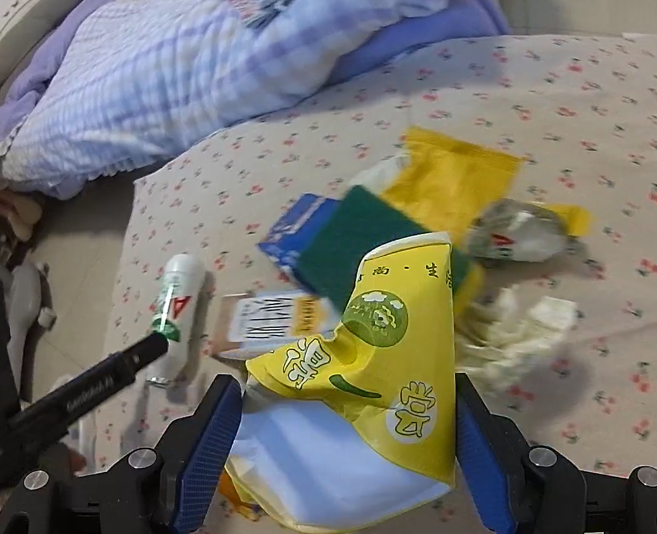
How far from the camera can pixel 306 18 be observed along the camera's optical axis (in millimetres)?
313

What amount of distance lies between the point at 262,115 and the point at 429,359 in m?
0.418

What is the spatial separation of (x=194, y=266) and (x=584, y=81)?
40.0cm

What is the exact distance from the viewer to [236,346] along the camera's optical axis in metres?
0.256

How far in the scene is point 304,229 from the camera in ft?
0.868

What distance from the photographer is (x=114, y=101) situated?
0.586 meters

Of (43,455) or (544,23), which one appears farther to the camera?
(544,23)

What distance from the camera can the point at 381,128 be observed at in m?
0.347

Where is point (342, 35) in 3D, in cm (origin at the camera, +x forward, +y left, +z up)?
(32.5, -1.1, 21.9)

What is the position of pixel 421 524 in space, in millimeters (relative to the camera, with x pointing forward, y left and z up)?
(188, -53, -149)

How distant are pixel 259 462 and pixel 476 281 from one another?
0.404ft

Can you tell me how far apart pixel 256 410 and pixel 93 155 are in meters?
0.843

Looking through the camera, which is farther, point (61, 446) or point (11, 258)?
point (11, 258)

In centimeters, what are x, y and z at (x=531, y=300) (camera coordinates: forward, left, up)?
(22.6, -13.0, -2.0)

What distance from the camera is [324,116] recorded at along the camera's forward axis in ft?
1.281

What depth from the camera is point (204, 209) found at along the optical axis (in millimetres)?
401

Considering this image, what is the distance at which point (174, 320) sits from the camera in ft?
0.993

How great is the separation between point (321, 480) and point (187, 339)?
0.753 feet

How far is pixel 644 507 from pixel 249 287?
0.307 meters

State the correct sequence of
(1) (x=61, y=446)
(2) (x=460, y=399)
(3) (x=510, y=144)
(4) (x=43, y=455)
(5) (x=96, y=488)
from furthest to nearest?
1. (3) (x=510, y=144)
2. (1) (x=61, y=446)
3. (4) (x=43, y=455)
4. (2) (x=460, y=399)
5. (5) (x=96, y=488)

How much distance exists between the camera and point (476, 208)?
20.8 cm

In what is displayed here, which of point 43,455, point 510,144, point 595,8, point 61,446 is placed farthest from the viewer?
point 595,8

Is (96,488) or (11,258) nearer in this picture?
(96,488)
